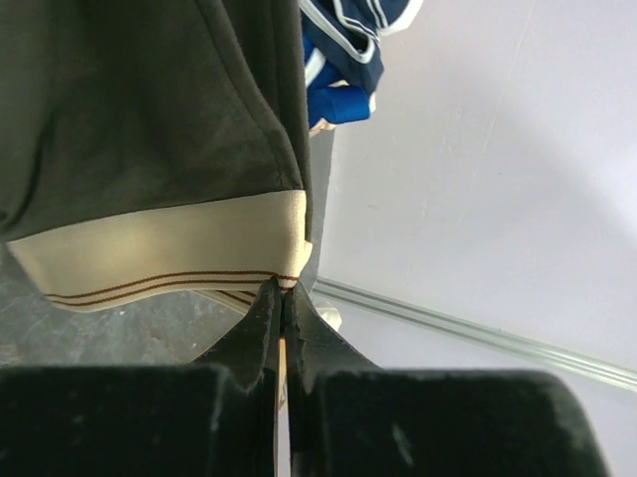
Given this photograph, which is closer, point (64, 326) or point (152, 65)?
point (152, 65)

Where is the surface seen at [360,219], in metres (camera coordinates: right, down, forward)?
(0.077, -0.036, 0.808)

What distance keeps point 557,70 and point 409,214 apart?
0.300m

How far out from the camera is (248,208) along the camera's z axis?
0.147 meters

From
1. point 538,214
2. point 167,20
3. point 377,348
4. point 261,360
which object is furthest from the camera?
point 377,348

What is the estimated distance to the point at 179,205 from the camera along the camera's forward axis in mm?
159

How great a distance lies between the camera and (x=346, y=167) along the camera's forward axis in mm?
759

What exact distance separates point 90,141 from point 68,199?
26 millimetres

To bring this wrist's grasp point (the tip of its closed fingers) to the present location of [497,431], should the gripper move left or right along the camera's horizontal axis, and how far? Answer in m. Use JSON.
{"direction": "right", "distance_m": 0.025}

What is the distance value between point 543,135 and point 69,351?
638 millimetres

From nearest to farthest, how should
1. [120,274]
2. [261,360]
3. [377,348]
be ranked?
1. [261,360]
2. [120,274]
3. [377,348]

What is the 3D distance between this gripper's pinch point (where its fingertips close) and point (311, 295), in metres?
0.762

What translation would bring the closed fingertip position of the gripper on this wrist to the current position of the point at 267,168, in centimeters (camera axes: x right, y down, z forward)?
(-0.5, -4.1, -0.5)

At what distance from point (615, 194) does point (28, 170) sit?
717mm

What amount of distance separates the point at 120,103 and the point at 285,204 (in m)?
0.083

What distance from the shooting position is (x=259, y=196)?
0.145 meters

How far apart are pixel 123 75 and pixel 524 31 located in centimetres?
56.3

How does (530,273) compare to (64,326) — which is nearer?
(64,326)

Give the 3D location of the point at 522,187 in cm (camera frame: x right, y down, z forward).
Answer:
(30.9, -7.8, 67.6)

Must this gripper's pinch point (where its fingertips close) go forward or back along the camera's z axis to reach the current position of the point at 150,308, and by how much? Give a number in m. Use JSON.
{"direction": "forward", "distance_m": 0.161}

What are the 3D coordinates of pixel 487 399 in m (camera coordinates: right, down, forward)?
(0.013, 0.012, 0.034)

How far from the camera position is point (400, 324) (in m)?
0.870

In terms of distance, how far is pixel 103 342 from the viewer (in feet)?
0.867

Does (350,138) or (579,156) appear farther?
(350,138)

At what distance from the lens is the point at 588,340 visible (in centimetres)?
78.3

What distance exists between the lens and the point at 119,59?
6.32 inches

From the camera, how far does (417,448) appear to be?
31 mm
